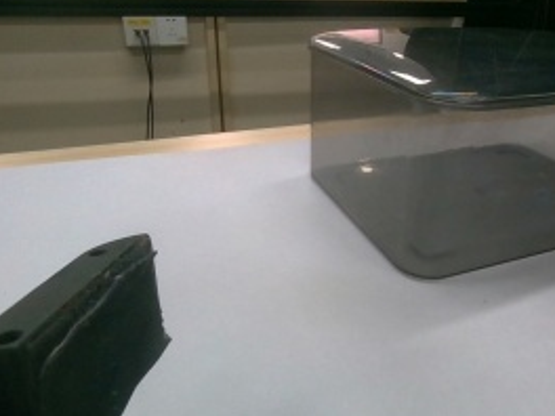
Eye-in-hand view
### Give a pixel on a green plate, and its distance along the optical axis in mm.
There isn't a green plate in this view.

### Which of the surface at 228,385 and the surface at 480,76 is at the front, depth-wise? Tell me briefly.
I'd say the surface at 228,385.

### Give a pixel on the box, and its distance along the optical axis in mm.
497,169, 208 millimeters

